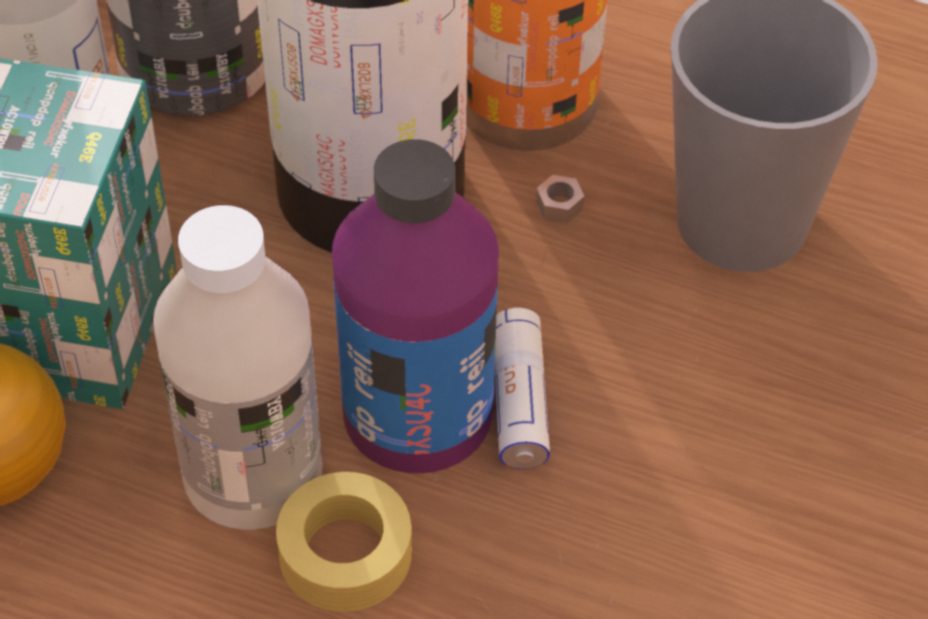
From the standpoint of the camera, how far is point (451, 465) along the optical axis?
0.82 metres

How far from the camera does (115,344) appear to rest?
80.8 centimetres

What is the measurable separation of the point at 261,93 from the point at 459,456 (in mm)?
235

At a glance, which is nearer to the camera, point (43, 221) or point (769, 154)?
point (43, 221)

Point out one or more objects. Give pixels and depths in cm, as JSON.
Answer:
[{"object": "cup", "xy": [751, 164], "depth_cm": 81.6}, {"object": "bottle", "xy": [238, 372], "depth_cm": 71.6}]

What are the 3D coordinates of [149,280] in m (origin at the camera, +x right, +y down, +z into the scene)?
(-0.136, -0.012, 0.843)

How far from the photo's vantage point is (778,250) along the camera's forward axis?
87.5cm

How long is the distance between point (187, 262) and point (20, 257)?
4.00 inches

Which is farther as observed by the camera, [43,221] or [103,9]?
[103,9]

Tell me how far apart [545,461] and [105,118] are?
0.749 feet

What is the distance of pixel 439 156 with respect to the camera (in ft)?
2.36

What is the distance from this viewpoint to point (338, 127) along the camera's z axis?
0.82 metres

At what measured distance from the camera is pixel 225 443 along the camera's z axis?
0.75m

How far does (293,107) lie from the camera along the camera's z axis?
826mm

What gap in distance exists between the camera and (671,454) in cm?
82.5

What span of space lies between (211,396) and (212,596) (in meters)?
0.10

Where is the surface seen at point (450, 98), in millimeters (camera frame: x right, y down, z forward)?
(-6, -90, 834)

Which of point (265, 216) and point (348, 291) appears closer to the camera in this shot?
point (348, 291)
